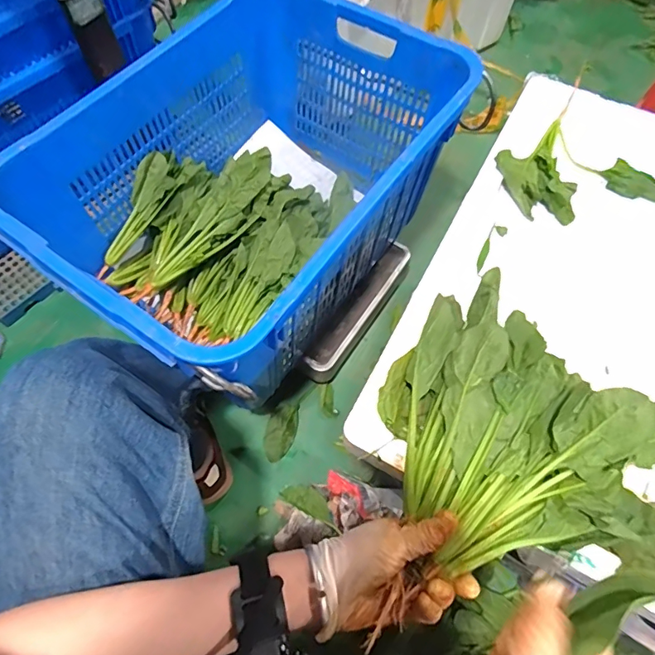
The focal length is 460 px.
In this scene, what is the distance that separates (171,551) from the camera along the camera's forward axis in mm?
407

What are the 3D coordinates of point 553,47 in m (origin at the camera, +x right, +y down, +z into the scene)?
(0.626, -0.778, 1.298)

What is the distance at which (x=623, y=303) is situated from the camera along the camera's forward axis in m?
0.565

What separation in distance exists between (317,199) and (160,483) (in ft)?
1.792

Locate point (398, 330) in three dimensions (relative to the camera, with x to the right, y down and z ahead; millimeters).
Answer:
(75, 4, 492)

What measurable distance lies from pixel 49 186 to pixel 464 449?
61.5cm

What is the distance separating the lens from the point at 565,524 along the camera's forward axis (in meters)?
0.392

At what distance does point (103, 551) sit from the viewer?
0.337 meters

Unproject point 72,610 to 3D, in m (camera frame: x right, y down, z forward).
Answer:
(-0.170, 0.189, 0.306)

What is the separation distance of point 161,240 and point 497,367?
561mm

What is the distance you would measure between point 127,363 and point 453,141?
761 millimetres

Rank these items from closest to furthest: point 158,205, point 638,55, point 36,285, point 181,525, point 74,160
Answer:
point 181,525, point 74,160, point 158,205, point 36,285, point 638,55

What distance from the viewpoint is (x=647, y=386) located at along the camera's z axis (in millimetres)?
501

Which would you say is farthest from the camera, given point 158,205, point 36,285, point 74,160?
point 36,285

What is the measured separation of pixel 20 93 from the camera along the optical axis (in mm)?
712

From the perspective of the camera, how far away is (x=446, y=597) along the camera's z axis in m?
0.354

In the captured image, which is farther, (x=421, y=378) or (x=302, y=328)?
(x=302, y=328)

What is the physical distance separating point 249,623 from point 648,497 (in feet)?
1.272

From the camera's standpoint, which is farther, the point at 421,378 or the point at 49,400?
the point at 421,378

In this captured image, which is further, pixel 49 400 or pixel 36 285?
pixel 36 285

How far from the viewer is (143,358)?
489 mm

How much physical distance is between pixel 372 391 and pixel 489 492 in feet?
0.457

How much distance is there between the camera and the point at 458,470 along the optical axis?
40.4 centimetres
